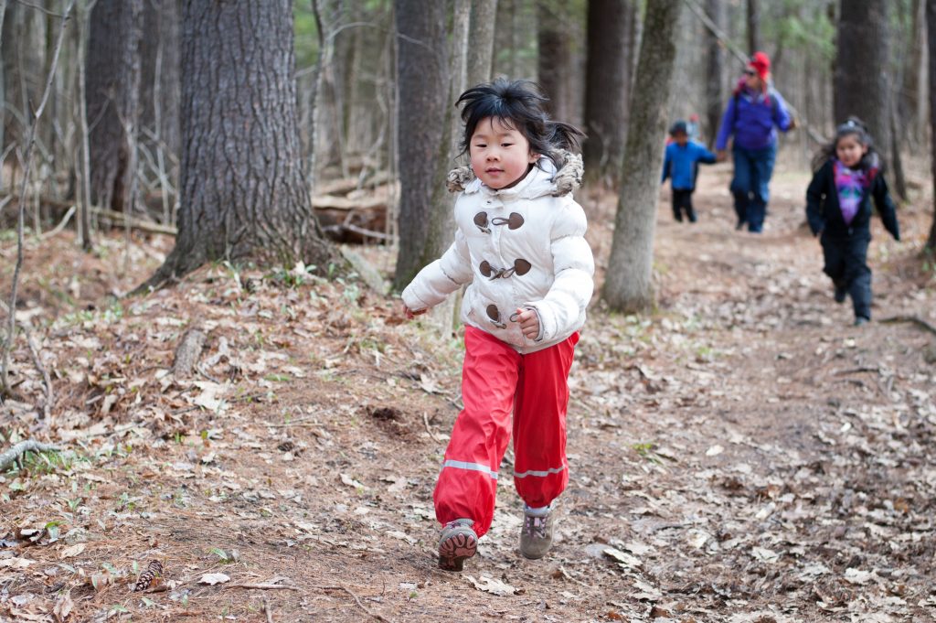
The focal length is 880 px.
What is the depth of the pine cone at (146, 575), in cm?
306.4
